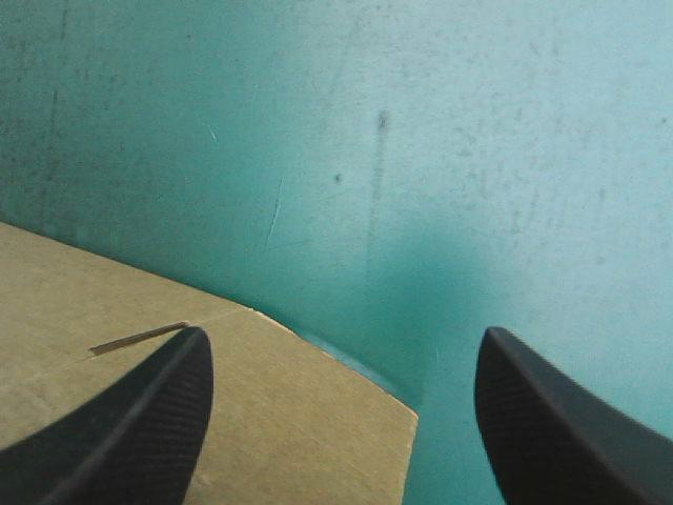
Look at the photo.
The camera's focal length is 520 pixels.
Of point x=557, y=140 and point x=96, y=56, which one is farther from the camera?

point x=96, y=56

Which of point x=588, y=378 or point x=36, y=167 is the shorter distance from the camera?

point x=588, y=378

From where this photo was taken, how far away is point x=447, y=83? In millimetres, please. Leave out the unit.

267

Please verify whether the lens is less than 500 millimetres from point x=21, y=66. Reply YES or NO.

YES.

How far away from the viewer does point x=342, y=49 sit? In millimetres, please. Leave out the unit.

278

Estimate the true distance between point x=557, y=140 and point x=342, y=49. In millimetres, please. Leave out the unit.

120

